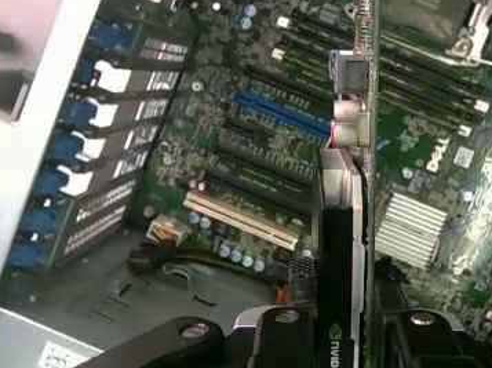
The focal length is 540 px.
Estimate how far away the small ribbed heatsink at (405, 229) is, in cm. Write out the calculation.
True size ≈ 4.2 cm
Edges: (382, 220), (437, 242)
Size in pixels = √((437 - 382)² + (242 - 220)²) = 59 px
Depth = focal length × true size / size in pixels = 540 × 4.2 / 59 = 38.4 cm
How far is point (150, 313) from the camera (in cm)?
30.7
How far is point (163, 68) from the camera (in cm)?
34.8
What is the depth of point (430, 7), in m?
0.38
